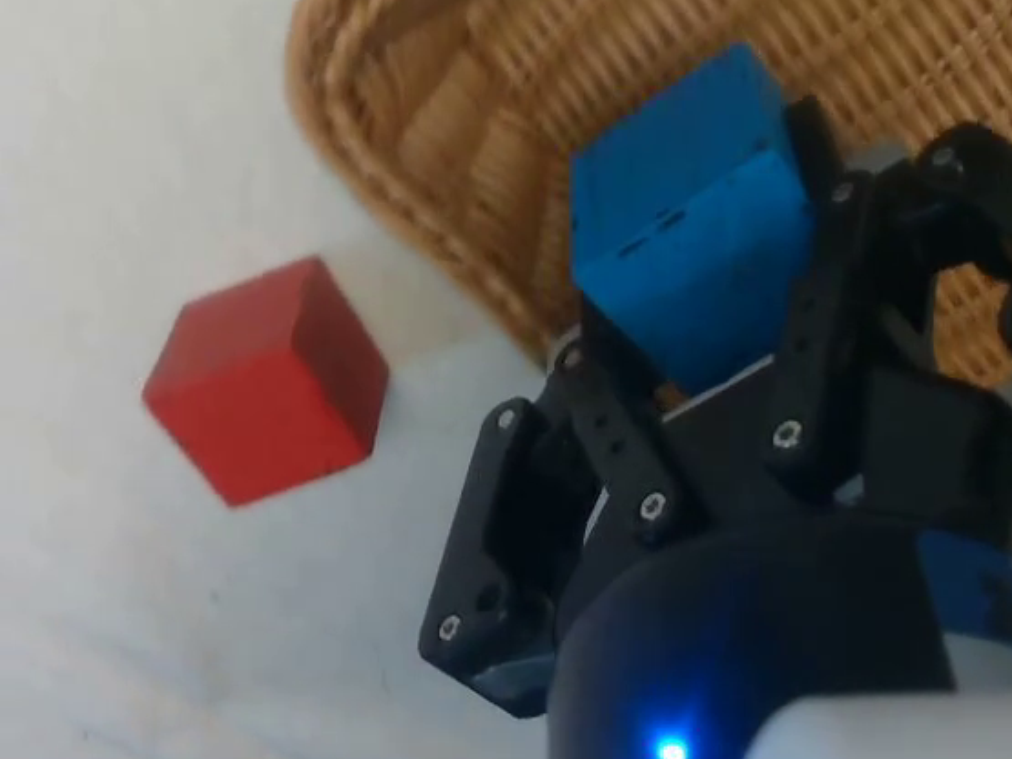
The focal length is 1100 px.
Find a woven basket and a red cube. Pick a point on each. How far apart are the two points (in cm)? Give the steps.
Woven basket: pixel (467, 46), depth: about 29.9 cm
Red cube: pixel (268, 376), depth: about 31.6 cm
Gap in the image plane: about 10.6 cm
Depth gap = 31.6 - 29.9 = 1.7 cm
Distance = sqrt(gap in the image plane^2 + depth gap^2) = sqrt(10.6^2 + 1.7^2) = 10.7 cm
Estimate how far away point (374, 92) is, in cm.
26.4
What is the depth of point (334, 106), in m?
0.254
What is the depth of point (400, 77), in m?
0.272
